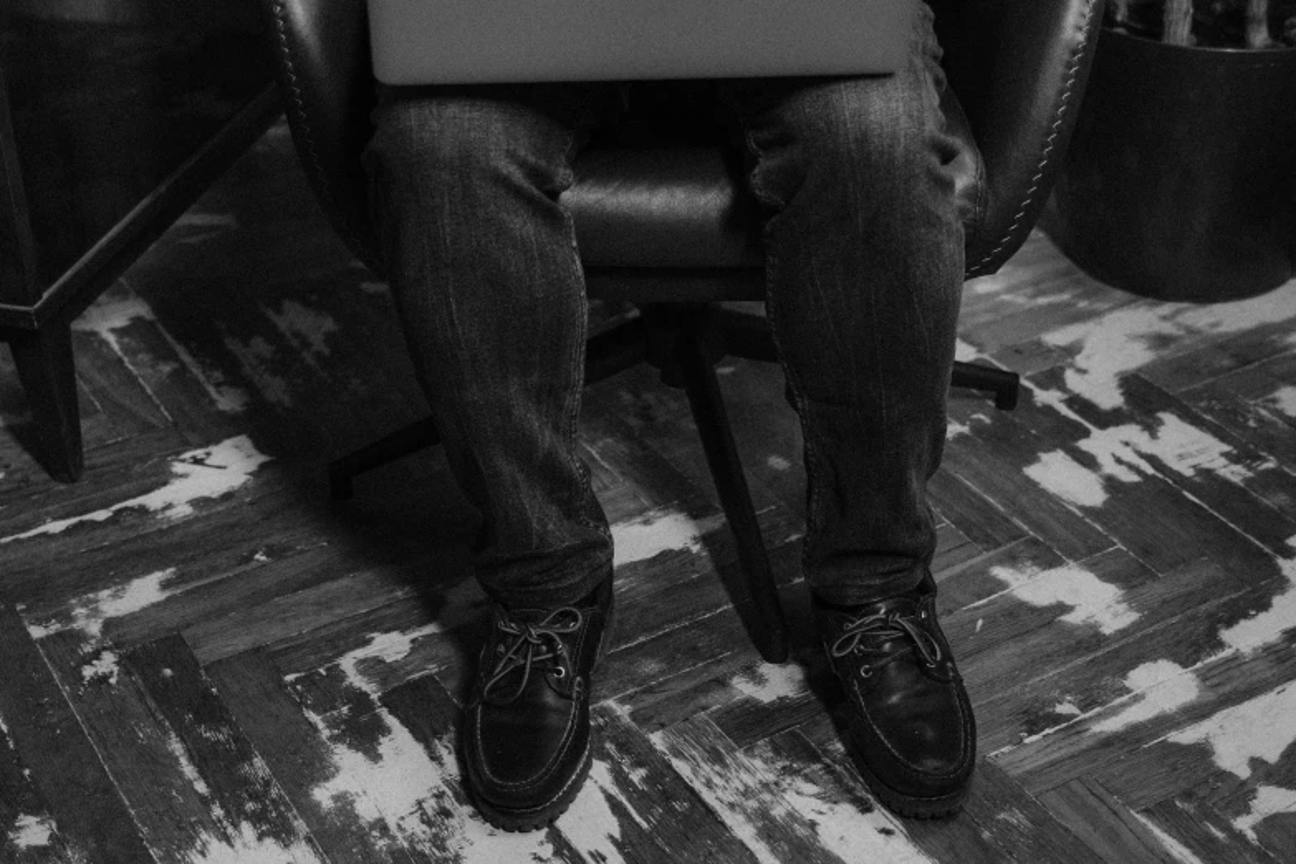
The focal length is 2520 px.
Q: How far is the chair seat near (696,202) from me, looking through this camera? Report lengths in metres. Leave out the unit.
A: 1.97
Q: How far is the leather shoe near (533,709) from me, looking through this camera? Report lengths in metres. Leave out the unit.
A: 1.97
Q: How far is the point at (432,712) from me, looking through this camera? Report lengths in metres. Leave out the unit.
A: 2.07
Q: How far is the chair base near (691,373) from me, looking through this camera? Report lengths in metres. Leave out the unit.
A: 2.32
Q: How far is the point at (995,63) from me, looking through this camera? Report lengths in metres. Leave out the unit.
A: 2.01
